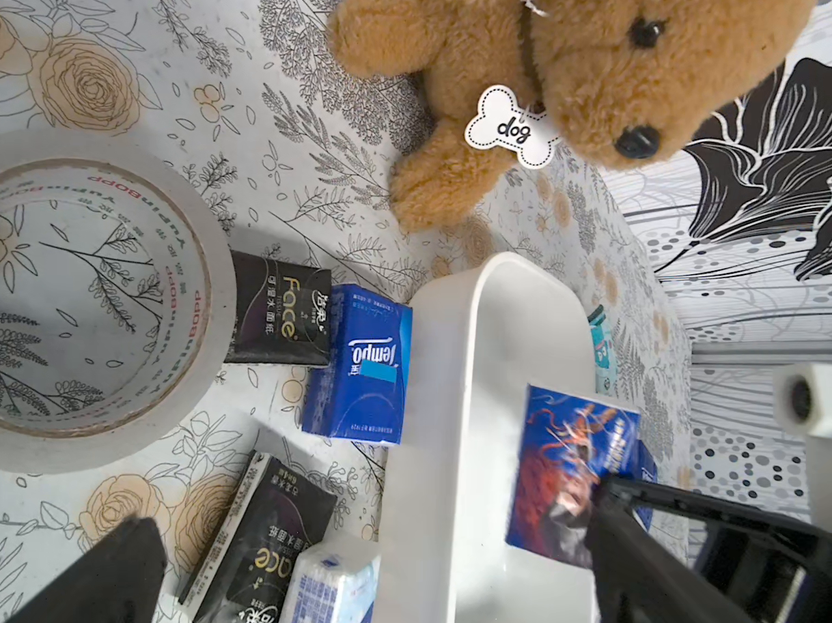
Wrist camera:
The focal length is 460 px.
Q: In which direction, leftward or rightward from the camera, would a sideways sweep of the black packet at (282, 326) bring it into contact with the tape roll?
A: Leftward
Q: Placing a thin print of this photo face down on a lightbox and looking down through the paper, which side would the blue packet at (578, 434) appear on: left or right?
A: Left
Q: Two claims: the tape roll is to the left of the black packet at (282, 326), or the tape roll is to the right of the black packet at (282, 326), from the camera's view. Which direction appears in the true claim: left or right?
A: Left
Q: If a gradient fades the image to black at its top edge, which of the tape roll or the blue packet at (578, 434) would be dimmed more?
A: The tape roll
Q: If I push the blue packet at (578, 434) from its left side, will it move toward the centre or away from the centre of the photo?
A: Away from the centre
